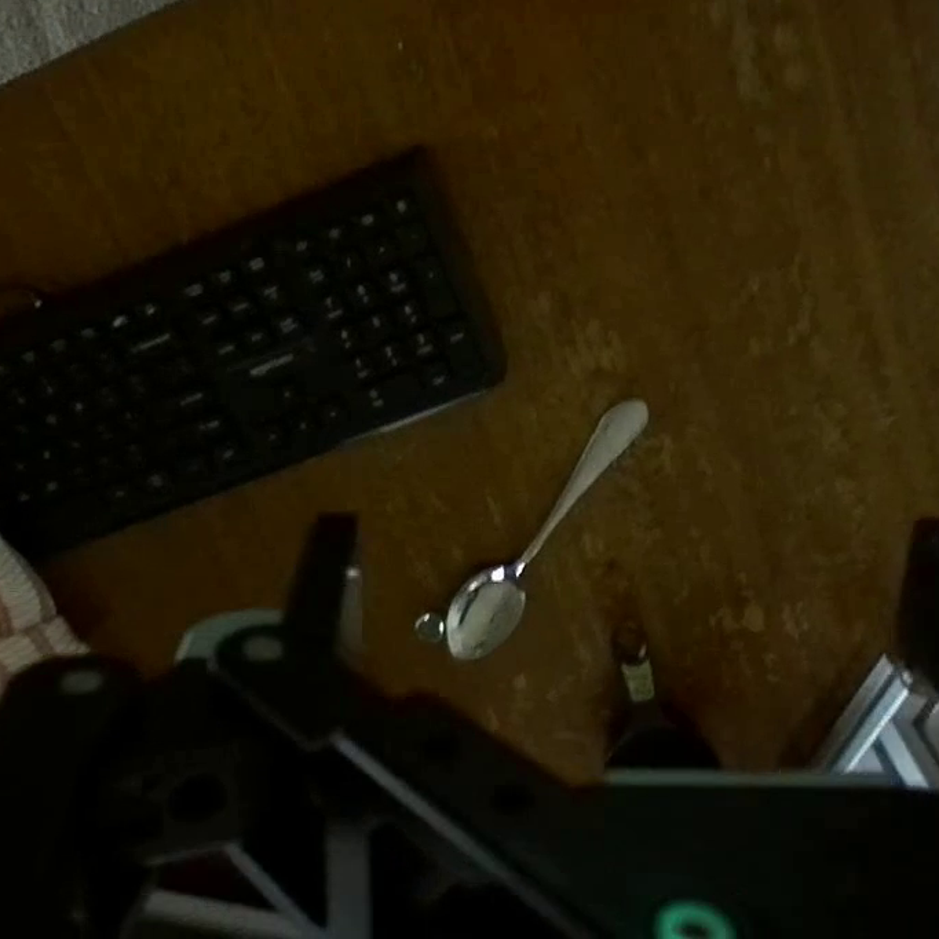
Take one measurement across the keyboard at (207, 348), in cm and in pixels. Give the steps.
Real span ~ 13.7 cm
Edge pixels: (169, 252), (259, 475)
Span in pixels = sqrt((259 - 169)**2 + (475 - 252)**2) = 240 px
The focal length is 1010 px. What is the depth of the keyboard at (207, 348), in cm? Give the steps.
Distance = focal length * real span / span in pixels = 1010 * 13.7 / 240 = 57.7 cm
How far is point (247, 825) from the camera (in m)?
0.114
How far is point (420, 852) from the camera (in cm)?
9.0
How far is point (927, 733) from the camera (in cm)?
61.3
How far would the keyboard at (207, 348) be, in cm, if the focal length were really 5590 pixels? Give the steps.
Distance = focal length * real span / span in pixels = 5590 * 13.7 / 240 = 319.1 cm
